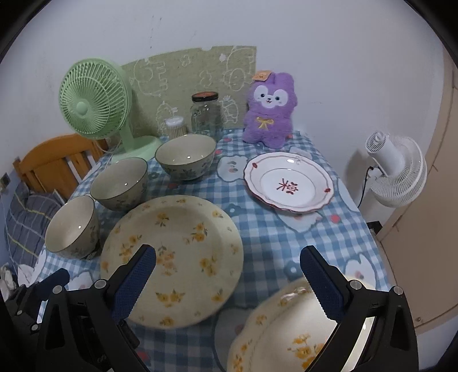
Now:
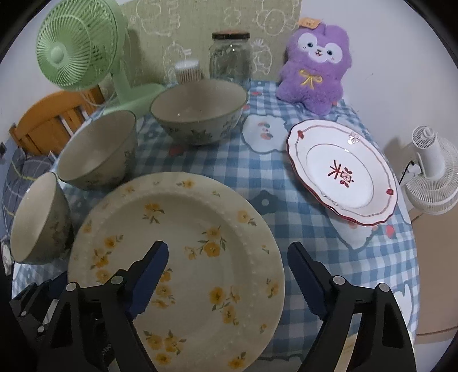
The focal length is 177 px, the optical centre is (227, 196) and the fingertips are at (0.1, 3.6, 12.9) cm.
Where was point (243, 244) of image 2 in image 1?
[216, 229]
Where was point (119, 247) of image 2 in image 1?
[139, 242]
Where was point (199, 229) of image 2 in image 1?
[191, 226]
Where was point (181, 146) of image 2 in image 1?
[175, 182]
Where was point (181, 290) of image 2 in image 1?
[181, 263]
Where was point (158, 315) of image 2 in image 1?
[166, 280]
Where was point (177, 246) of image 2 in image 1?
[177, 238]
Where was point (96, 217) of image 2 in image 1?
[123, 223]
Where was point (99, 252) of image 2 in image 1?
[125, 245]
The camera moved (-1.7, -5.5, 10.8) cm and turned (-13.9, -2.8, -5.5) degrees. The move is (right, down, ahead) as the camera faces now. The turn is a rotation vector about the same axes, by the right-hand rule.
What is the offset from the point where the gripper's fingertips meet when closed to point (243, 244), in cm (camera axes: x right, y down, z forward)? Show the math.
Same point in image 1: (216, 229)
Lens distortion: small
With the camera's turn undone = (216, 229) rotated by (13.9, 2.8, 5.5) degrees = (224, 185)
Disparity in y = 185 − 244 = -59 px
Pixels from centre = 185 − 196 = -11 px
Depth = (focal length × move down − pixels from centre × move ahead) / disparity = (177 × (-5.5) − (-11) × 10.8) / (-59) = (-973.5 − (-118.8)) / (-59) = -854.7 / (-59) = 14.5 cm
Right of the camera ≈ 1.4 cm
Down from the camera ≈ 4.1 cm
From the fingertips = (right, down, depth) − fingertips = (1.4, 4.1, 14.5) − (0.1, 3.6, 12.9) = (1.3, 0.5, 1.6) cm
Between the fingers? maybe
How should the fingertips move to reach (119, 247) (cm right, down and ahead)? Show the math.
Same point in image 1: (139, 242)
Lens distortion: large, but it has little effect on this depth
With the camera's turn undone = (139, 242) rotated by (13.9, 2.8, 5.5) degrees = (150, 190)
Disparity in y = 190 − 247 = -57 px
Pixels from centre = 190 − 196 = -6 px
Depth = (focal length × move down − pixels from centre × move ahead) / disparity = (177 × (-5.5) − (-6) × 10.8) / (-57) = (-973.5 − (-64.8)) / (-57) = -908.7 / (-57) = 15.9 cm
Right of the camera ≈ -11.6 cm
Down from the camera ≈ 5.5 cm
From the fingertips = (right, down, depth) − fingertips = (-11.6, 5.5, 15.9) − (0.1, 3.6, 12.9) = (-11.7, 1.9, 3.0) cm
Between the fingers? no
